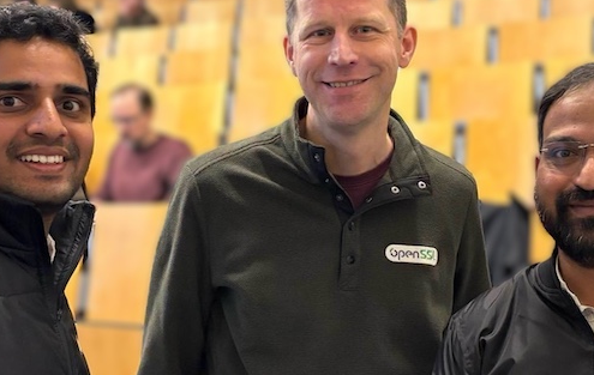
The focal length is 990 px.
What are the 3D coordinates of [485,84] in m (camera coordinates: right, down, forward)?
(0.48, -0.26, 2.52)

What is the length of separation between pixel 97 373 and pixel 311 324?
3.90 feet

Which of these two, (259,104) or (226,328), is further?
(259,104)

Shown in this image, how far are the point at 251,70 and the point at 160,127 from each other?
1.45 ft

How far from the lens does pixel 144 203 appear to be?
258cm

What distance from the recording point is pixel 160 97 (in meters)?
3.01

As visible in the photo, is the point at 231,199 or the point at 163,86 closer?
the point at 231,199

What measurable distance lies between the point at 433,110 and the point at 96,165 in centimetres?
101

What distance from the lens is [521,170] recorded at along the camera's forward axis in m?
2.15

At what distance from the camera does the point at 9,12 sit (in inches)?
33.3

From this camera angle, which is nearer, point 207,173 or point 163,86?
point 207,173

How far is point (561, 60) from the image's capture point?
2468 mm

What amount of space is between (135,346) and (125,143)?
84 cm

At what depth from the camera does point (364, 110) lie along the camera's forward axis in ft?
3.10

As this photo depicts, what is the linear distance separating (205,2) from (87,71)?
137 inches

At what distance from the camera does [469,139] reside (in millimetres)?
2217

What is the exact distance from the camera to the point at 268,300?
937 mm

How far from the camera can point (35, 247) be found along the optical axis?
84cm

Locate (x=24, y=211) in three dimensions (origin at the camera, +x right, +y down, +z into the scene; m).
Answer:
(-0.22, 0.02, 0.82)

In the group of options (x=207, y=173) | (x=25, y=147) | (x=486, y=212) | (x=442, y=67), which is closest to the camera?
(x=25, y=147)

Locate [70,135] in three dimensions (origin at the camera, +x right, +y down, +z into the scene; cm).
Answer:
(-19, -4, 85)

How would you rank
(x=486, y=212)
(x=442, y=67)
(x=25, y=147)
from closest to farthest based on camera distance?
(x=25, y=147) → (x=486, y=212) → (x=442, y=67)

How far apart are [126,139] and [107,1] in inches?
102
